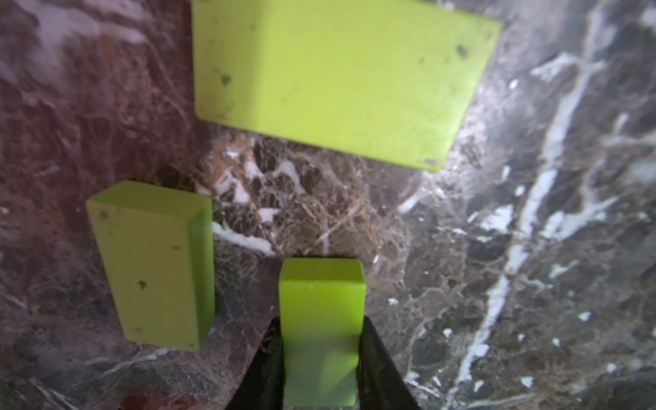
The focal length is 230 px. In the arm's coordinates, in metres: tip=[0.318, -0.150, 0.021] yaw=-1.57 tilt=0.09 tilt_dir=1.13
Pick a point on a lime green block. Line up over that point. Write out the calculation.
Lime green block: at (321, 319)
Where the gripper would land: (322, 328)
Error right in the picture ~ 0.000 m
Error up in the picture ~ 0.018 m
Picture right, in the arm's axes = (cos(yaw), sin(yaw)) = (cos(-1.57), sin(-1.57)) = (0.001, -1.000)
Picture up, in the arm's axes = (-sin(yaw), cos(yaw)) = (1.000, 0.001)
Move = error right * picture right + error up * picture up = 0.000 * (0.001, -1.000) + 0.018 * (1.000, 0.001) = (0.018, 0.000) m
Target = tip + move = (0.318, -0.150) + (0.018, 0.000) = (0.336, -0.150) m
Length of the move = sqrt(0.018**2 + 0.000**2) = 0.018 m
Lined up before the move (within 0.02 m)? 0.018 < 0.02, so yes
